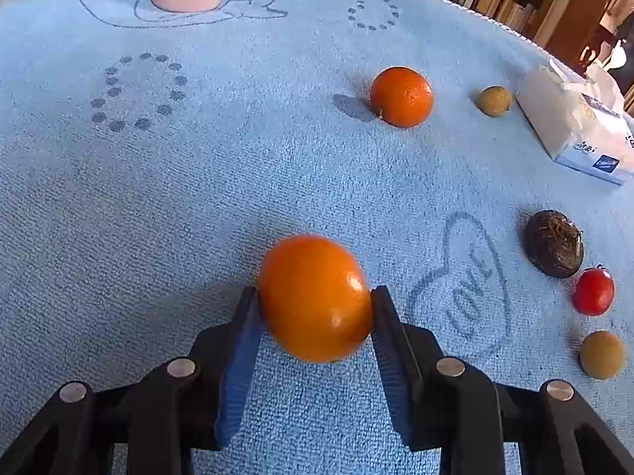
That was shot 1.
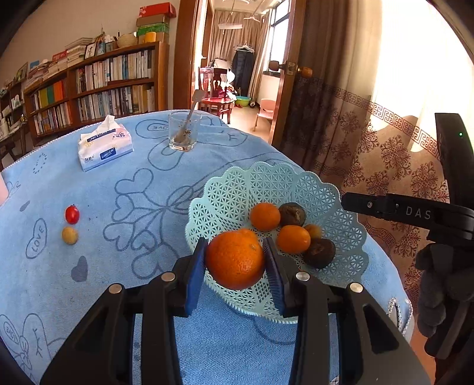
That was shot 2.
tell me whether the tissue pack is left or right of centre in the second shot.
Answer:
left
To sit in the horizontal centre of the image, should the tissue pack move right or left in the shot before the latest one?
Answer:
left
